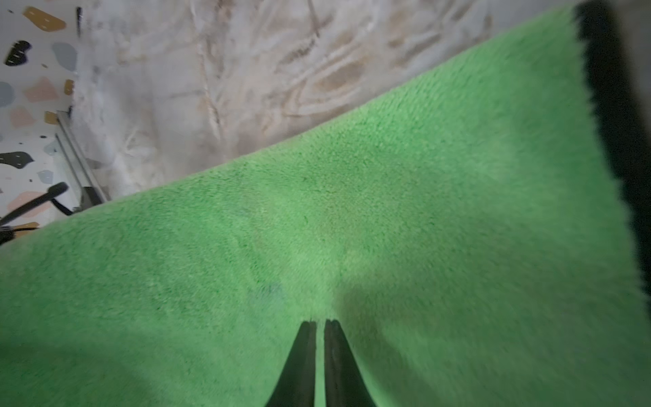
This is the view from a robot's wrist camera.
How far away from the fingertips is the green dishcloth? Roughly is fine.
around 6 centimetres
